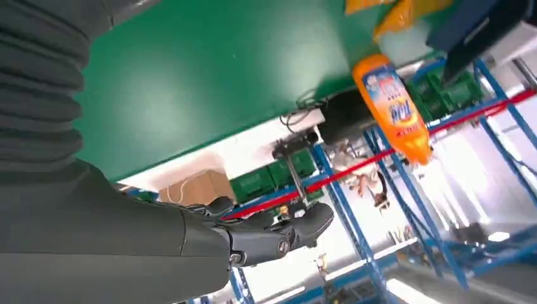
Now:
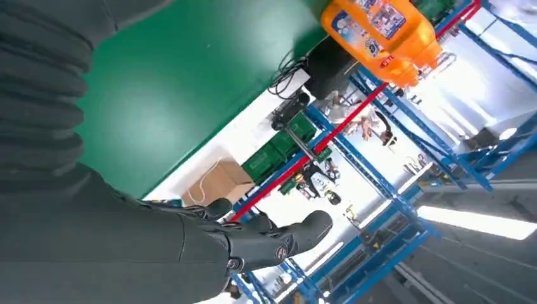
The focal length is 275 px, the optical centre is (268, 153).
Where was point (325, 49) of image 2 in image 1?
[348, 100]
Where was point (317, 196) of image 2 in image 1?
hidden
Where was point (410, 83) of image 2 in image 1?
[419, 160]
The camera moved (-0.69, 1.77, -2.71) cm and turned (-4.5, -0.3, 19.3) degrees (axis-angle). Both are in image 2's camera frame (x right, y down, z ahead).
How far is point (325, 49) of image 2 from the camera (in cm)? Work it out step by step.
In image 1: (348, 100)
Lens distortion: small
Corrected for the turn = (348, 100) rotated by (4.5, 0.3, -19.3) degrees = (325, 53)
Parallax in y = 53 − 49 = 4 px, too small to triangulate
Depth ≈ 78.4 cm
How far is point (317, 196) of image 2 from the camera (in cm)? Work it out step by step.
In image 1: hidden, so can't triangulate
Depth ≈ 382.2 cm
